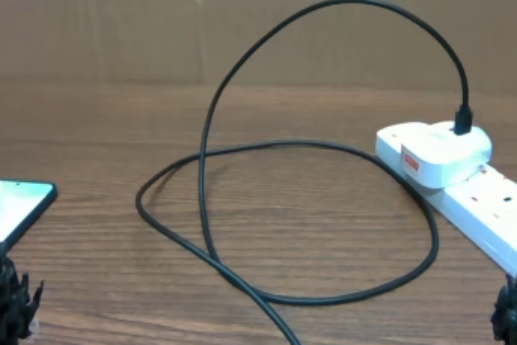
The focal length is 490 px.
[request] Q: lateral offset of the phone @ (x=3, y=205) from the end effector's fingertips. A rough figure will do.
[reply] Around 23 cm left.
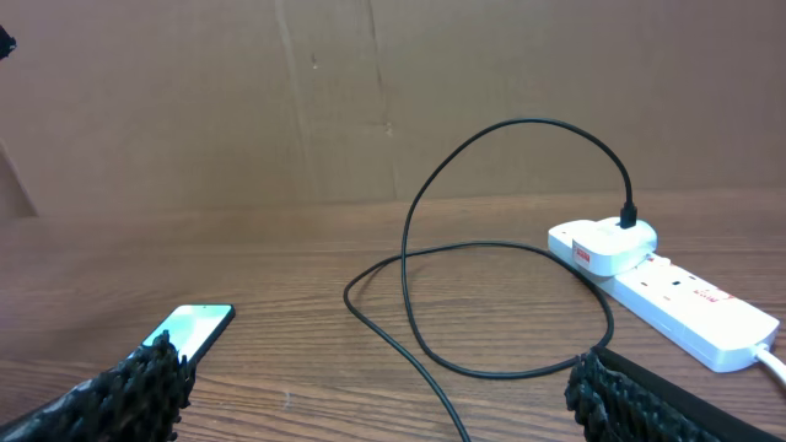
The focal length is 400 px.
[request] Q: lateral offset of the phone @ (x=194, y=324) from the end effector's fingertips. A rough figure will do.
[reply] Around 21 cm left.
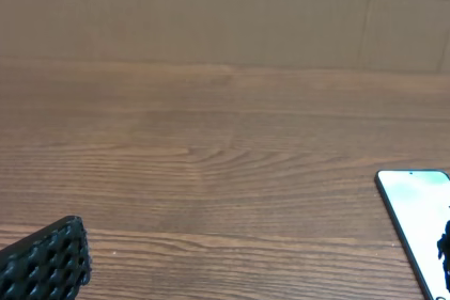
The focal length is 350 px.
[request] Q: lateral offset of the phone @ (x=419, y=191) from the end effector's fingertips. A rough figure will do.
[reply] Around 16 cm right.
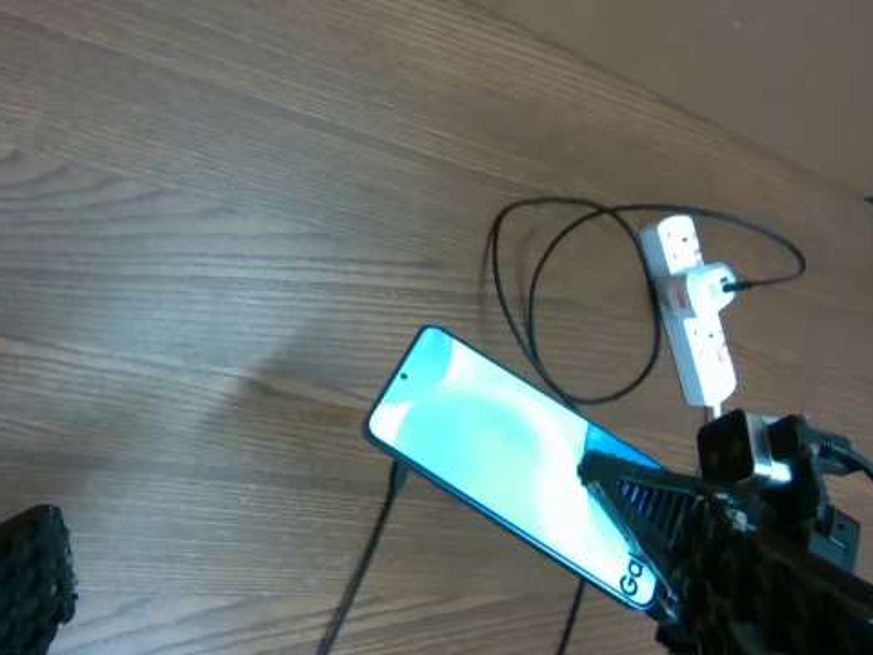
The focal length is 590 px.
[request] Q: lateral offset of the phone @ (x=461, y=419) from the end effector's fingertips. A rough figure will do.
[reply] Around 5 cm right.
